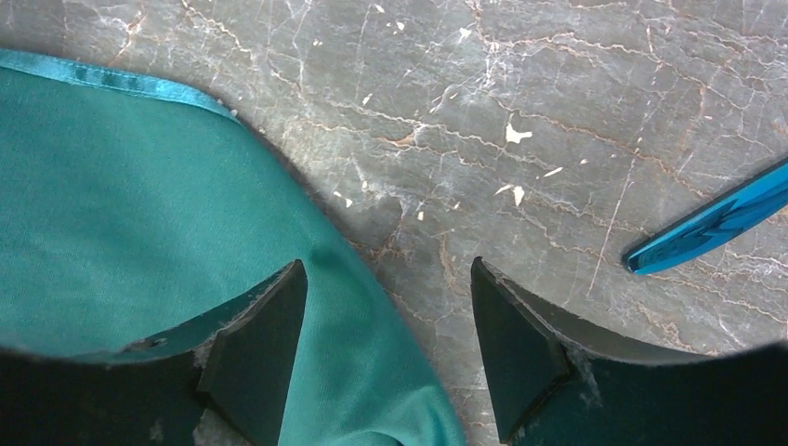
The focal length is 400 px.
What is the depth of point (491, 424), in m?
0.19
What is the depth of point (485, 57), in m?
0.16
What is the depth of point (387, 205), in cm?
17.2
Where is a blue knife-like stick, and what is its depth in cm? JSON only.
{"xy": [745, 206], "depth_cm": 16.5}
